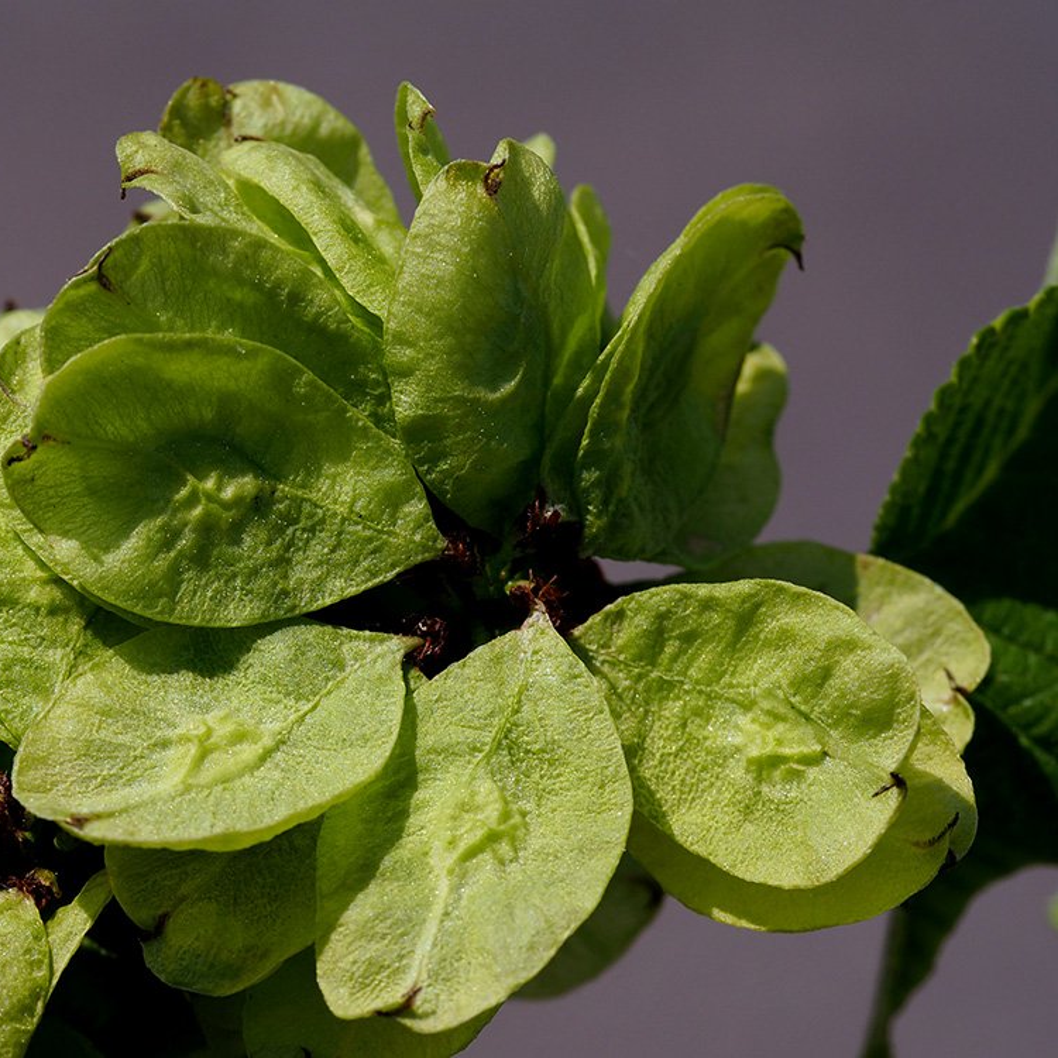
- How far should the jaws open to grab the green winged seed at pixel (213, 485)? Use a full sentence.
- Width-wise, the green winged seed at pixel (213, 485) comes in at 1.3 centimetres.
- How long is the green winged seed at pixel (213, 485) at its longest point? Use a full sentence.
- Taking its longest dimension, the green winged seed at pixel (213, 485) measures about 1.9 centimetres.
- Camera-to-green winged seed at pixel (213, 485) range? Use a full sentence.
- From the viewpoint of this photo, the green winged seed at pixel (213, 485) is 10.4 centimetres away.
